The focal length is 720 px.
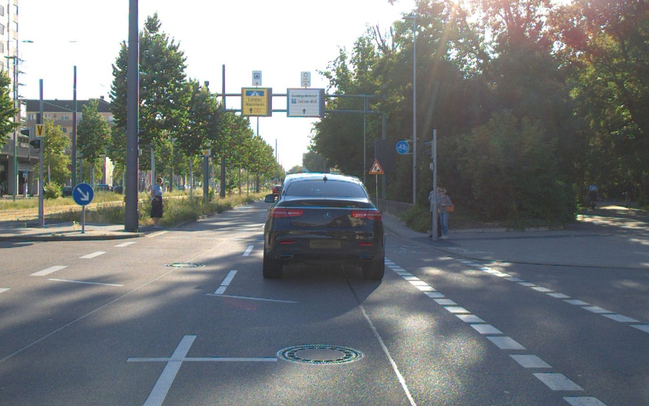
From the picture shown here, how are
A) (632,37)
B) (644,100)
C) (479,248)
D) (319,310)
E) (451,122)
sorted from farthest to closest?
1. (644,100)
2. (632,37)
3. (451,122)
4. (479,248)
5. (319,310)

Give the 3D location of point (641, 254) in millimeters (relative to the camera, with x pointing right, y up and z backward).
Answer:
(7458, -1157, -17187)

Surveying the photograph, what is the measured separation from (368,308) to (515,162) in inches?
779

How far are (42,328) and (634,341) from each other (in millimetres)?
5990

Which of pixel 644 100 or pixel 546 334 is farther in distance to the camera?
pixel 644 100

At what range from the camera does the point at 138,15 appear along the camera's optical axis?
23459 mm

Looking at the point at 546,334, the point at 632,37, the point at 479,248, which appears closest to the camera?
the point at 546,334

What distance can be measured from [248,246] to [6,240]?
590cm

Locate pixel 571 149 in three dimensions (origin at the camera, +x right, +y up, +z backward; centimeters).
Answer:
(1275, 265, -3749)

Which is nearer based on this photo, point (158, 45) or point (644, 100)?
point (158, 45)

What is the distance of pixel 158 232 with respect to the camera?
76.2 ft

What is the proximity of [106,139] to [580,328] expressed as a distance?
5596 centimetres

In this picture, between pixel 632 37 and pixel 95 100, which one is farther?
pixel 95 100

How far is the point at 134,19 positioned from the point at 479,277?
15.4 m

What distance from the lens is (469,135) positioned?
29899 millimetres

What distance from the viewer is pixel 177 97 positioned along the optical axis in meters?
28.5

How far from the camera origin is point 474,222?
2702cm

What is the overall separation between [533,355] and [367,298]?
3.86m

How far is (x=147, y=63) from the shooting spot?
28.1 meters

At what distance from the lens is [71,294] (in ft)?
31.9

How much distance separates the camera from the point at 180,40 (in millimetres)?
29245

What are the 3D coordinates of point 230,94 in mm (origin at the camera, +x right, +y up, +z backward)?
(-5847, 6412, -44589)

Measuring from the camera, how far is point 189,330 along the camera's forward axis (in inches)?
295
